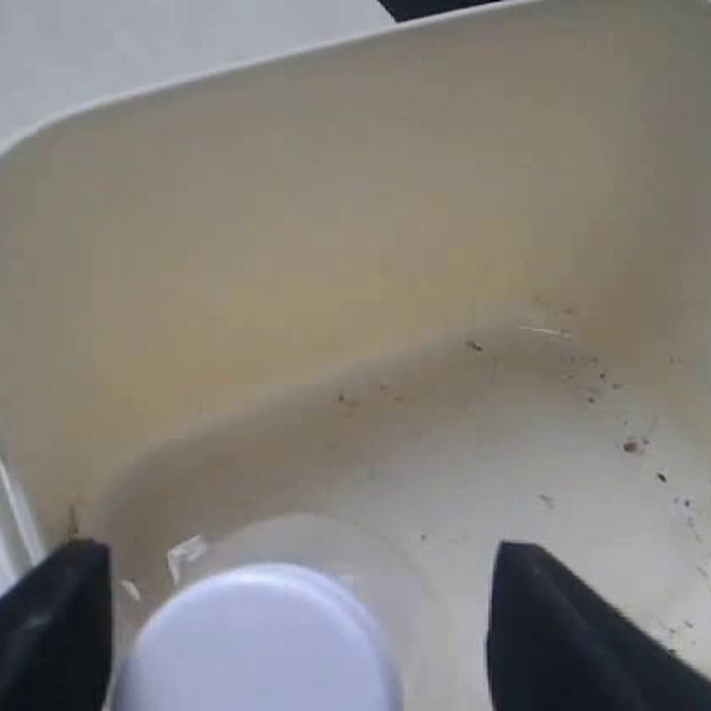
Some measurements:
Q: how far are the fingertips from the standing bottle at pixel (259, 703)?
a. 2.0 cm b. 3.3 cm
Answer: a
